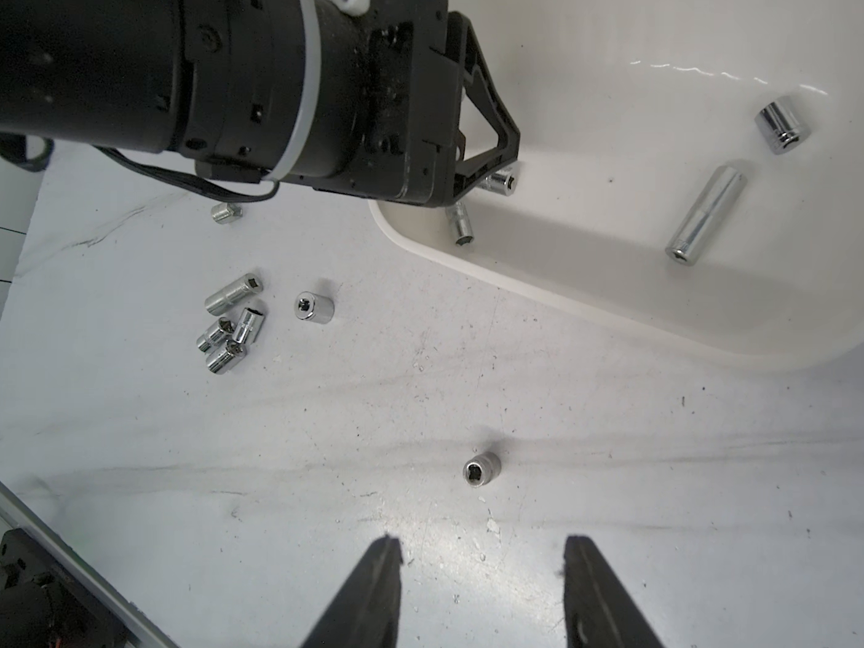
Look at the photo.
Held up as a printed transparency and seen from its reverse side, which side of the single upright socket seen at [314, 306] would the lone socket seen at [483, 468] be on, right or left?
Left.

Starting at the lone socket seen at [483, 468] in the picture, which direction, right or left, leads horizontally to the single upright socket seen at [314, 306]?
Left.

